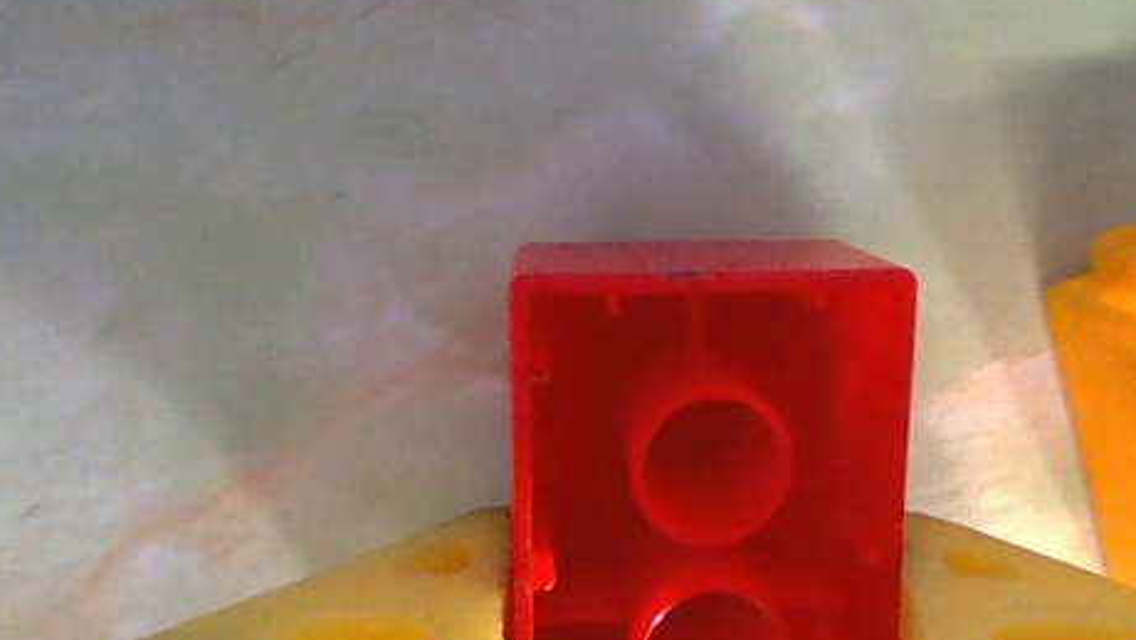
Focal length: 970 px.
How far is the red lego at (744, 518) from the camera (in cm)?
8.0
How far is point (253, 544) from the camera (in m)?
0.092
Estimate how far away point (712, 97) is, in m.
0.096
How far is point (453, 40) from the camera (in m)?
0.091
